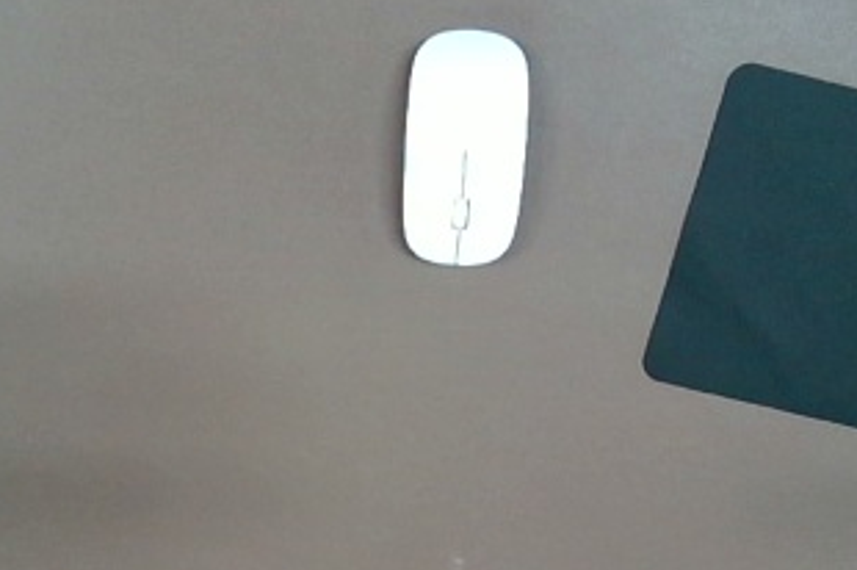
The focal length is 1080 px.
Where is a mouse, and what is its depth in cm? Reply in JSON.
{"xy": [471, 73], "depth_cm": 51.2}
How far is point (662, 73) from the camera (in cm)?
52.1
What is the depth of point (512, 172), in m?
0.52
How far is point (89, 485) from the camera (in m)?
0.59
